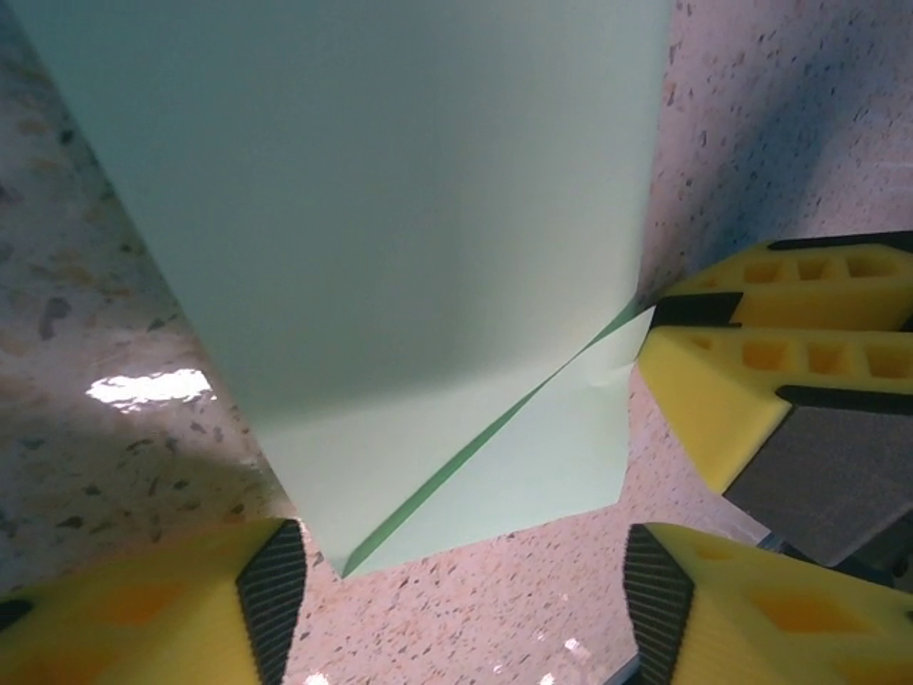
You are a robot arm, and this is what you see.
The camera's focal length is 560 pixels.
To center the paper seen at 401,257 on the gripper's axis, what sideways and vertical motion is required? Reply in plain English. To line the gripper up with the paper seen at 401,257, it should move 0.010 metres left and 0.044 metres up.
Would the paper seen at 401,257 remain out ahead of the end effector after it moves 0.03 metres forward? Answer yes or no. No
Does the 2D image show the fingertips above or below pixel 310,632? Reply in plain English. In the 2D image, the fingertips are above pixel 310,632.
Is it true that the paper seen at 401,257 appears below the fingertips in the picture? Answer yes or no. No.
